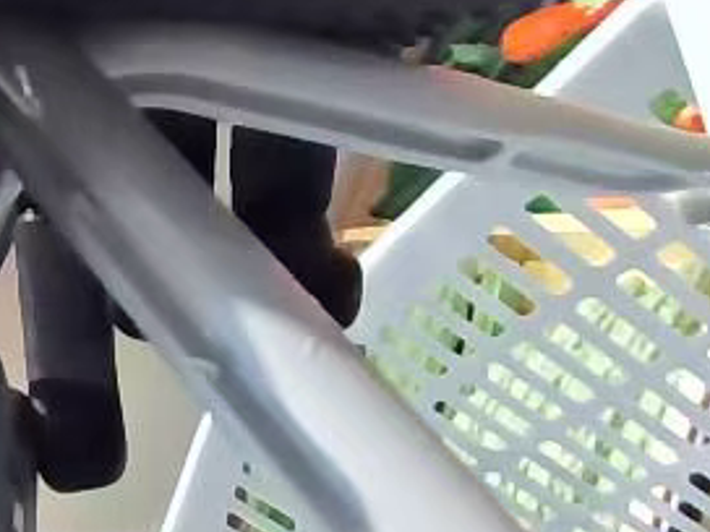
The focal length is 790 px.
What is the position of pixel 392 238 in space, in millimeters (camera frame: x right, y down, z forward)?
(13, -10, 296)

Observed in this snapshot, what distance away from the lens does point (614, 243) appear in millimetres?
258

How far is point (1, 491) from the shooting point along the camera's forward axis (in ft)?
0.239

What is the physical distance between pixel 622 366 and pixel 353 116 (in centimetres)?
22.8

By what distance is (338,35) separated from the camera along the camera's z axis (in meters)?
0.072

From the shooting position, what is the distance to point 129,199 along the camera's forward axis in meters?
0.063

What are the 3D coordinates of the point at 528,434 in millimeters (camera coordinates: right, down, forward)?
(59, 59, 312)

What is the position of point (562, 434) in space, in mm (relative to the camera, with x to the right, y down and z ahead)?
(70, 58, 309)

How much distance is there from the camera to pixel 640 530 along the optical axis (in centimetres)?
31.7

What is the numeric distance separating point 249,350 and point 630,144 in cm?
7.4

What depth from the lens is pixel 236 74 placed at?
0.070m

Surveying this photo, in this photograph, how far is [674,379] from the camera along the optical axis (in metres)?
0.290

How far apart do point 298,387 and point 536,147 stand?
0.175 ft

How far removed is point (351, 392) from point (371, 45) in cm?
3.3

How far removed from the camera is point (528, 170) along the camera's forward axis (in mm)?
106

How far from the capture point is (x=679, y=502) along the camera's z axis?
0.311 m
